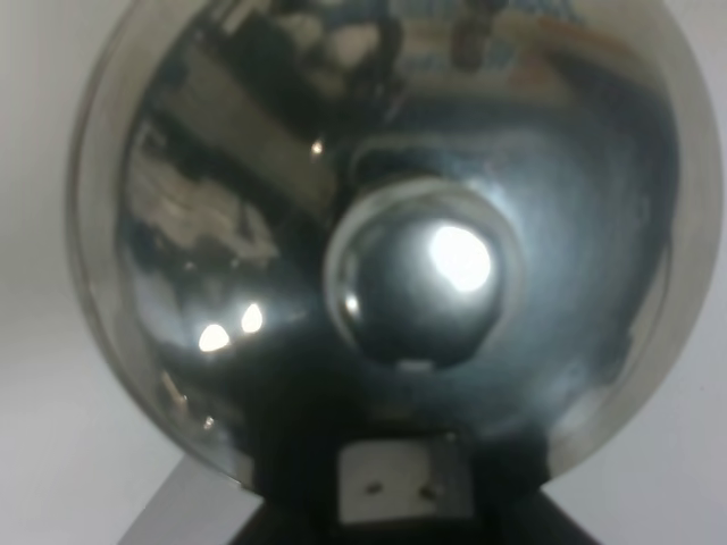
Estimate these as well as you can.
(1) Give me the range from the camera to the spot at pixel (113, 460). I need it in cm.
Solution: 32.5
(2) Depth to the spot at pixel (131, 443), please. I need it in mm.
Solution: 327
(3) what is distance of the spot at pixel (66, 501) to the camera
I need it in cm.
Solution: 32.2
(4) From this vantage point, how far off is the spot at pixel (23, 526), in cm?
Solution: 31.2
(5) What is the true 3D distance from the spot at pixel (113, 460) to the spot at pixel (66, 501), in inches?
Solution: 1.1
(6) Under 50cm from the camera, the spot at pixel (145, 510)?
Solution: Yes.
